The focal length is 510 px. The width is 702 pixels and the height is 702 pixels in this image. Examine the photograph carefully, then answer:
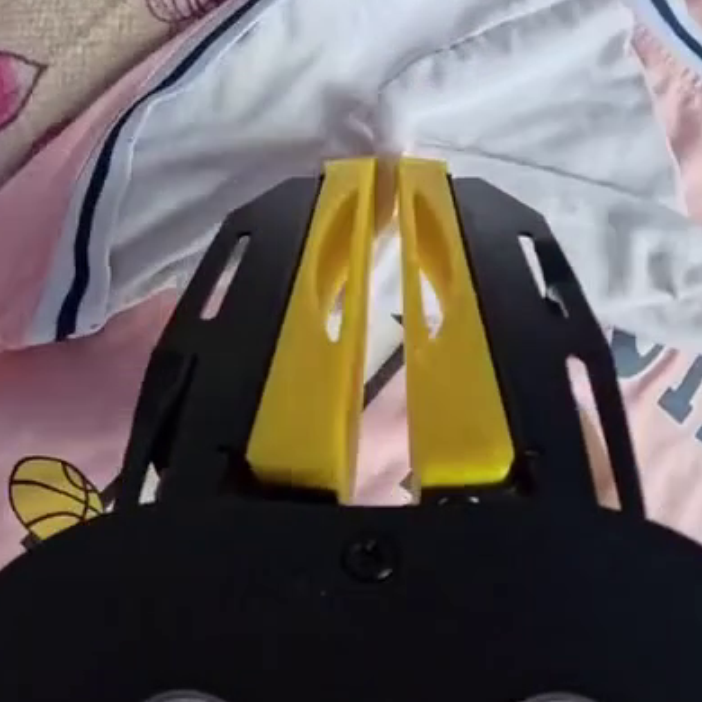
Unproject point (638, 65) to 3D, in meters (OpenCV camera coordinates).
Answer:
(0.123, -0.112, 0.167)

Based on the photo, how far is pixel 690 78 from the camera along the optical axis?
177 millimetres

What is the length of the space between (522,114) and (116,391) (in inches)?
7.80

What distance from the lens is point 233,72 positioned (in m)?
0.171

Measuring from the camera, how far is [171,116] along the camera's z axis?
17.7 cm

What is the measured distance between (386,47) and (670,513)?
0.780 ft

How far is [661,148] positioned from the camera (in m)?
0.171

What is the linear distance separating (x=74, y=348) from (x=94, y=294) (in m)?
0.029

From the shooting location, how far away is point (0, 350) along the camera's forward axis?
203mm

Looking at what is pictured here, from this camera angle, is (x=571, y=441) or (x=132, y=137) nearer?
(x=571, y=441)

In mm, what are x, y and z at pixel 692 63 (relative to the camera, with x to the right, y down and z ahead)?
(163, -122, 176)

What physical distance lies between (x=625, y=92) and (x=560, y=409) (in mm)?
169

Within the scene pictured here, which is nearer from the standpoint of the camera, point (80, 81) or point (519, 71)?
point (519, 71)

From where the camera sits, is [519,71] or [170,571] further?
[519,71]

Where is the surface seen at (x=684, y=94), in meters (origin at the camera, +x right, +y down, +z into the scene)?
(0.155, -0.106, 0.179)

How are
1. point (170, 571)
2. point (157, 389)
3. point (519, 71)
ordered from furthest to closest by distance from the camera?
point (519, 71) > point (157, 389) > point (170, 571)

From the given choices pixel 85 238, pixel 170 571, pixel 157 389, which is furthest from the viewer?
pixel 85 238

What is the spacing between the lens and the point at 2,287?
201 millimetres

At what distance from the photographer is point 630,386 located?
0.652 ft

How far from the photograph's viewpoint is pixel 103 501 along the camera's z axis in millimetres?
207

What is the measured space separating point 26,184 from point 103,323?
2.97 inches

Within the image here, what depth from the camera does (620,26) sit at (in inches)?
6.37

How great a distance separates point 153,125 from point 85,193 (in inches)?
1.59
